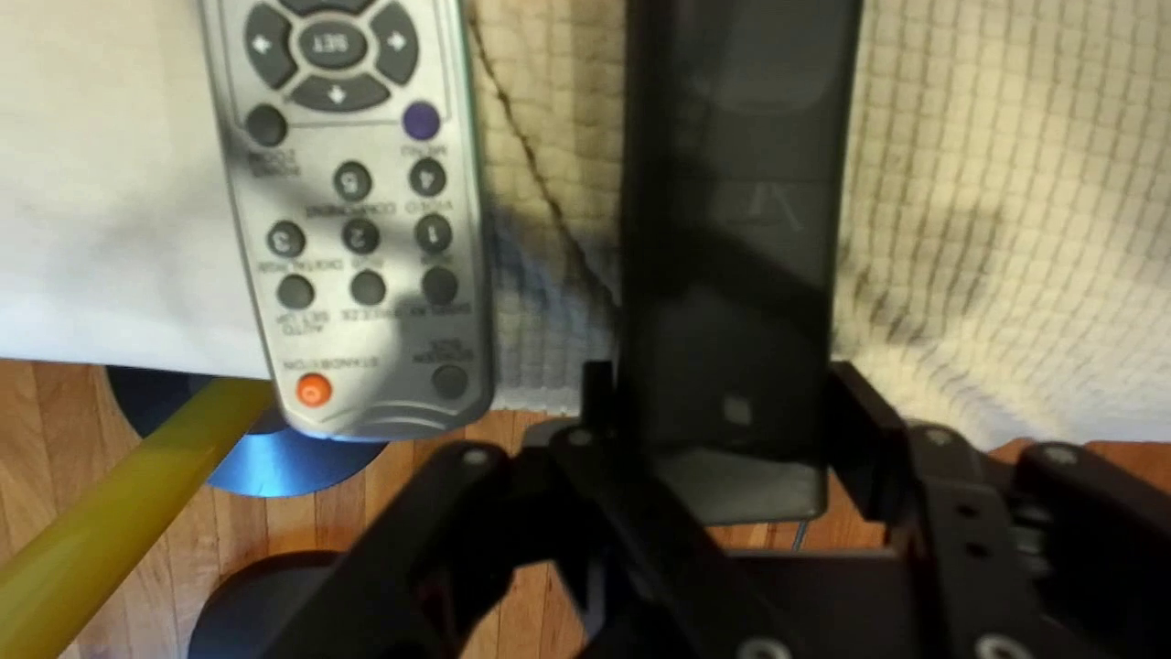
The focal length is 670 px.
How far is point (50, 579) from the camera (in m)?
0.412
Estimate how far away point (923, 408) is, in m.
0.213
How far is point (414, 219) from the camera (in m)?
0.138
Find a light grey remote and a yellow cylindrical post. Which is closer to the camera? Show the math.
Light grey remote: at (339, 71), depth ~ 12.8 cm
Yellow cylindrical post: at (67, 570), depth ~ 42.6 cm
Comparison: 12.8 < 42.6
Closer to the camera: light grey remote
